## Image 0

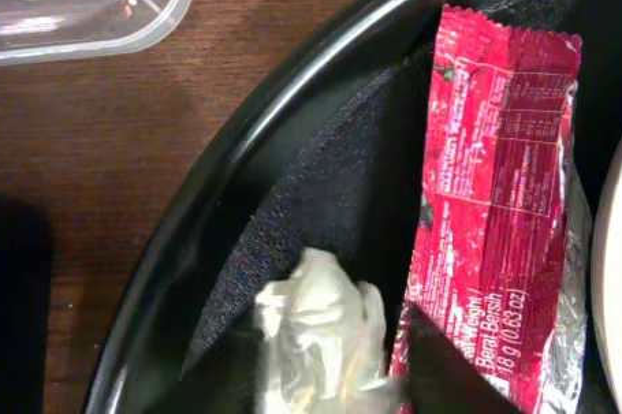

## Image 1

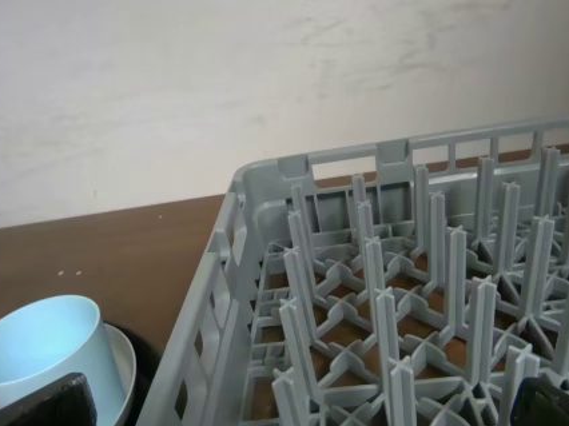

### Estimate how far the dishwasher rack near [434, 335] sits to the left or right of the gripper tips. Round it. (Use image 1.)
4 in right

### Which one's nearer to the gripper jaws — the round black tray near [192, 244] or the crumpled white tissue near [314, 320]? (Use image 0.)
the crumpled white tissue

